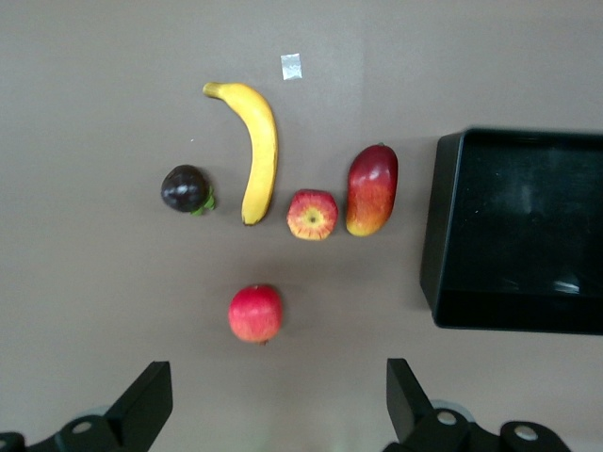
Depth-wise, of pixel (230,239) and the banana at (255,148), the nearer is the banana at (255,148).
The apple at (312,214) and the banana at (255,148) are 109 mm apart.
For the apple at (312,214) versus pixel (255,283), the deeper object is pixel (255,283).
Pixel (209,32) lies at roughly 454 mm from the camera.
